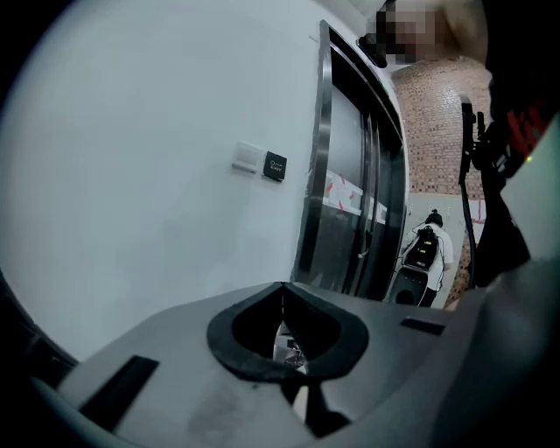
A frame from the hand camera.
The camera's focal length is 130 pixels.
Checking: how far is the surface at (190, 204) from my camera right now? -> 32.3 cm
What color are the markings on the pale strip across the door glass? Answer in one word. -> Red
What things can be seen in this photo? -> The photo shows a pale wall with a white plate and a black plate, dark double doors with a metal frame, a brownish wall, people, and part of a gripper.
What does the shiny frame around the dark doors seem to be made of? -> The door frame seems to be made of metal.
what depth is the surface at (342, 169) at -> 97.2 cm
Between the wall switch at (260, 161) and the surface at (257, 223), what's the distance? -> 21.1 cm
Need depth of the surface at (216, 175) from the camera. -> 35.1 cm
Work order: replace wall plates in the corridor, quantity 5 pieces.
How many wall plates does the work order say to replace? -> The work order says to replace 5 pieces.
